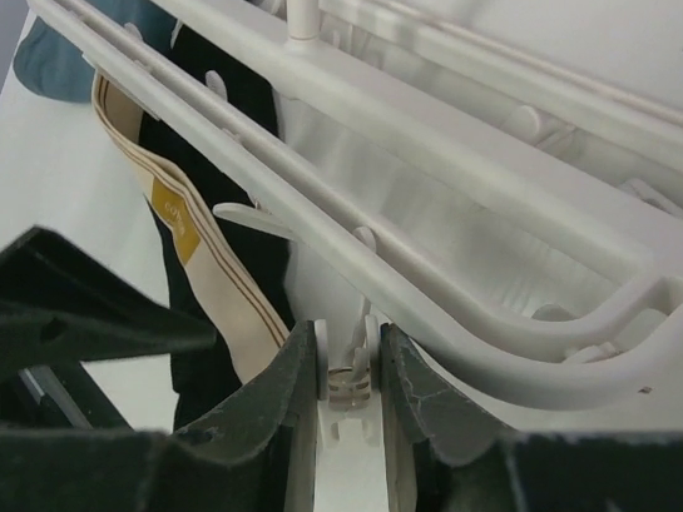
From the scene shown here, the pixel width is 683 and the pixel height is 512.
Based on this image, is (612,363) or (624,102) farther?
(624,102)

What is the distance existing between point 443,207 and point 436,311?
0.12 metres

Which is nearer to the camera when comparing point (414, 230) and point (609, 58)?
point (609, 58)

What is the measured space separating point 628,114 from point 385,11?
131 millimetres

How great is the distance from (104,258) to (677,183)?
0.37 metres

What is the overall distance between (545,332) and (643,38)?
143 mm

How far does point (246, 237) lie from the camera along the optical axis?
30.3cm

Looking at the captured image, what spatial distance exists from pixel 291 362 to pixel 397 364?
0.071 feet

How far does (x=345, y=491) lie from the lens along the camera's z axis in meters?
0.25

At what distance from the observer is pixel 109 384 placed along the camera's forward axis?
0.38 m

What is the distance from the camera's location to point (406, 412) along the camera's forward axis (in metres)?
0.09

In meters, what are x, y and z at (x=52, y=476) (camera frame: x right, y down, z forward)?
(-0.018, 0.013, 0.033)

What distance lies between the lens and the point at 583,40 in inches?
8.67

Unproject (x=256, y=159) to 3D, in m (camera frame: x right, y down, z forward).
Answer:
(-0.029, -0.033, 0.187)

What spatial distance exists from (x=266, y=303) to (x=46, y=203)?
0.30 metres

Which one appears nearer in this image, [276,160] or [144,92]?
[276,160]

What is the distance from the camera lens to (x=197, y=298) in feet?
0.99

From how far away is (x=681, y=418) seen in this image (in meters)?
0.18

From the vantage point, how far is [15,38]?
2.050 ft

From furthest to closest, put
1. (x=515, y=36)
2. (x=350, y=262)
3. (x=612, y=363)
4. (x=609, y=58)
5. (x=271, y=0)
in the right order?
(x=271, y=0) → (x=515, y=36) → (x=609, y=58) → (x=350, y=262) → (x=612, y=363)

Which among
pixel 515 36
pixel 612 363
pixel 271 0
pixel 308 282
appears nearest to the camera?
pixel 612 363

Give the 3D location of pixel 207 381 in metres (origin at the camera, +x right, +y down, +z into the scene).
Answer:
(-0.070, 0.066, 0.284)

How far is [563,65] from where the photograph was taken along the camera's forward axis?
223 mm
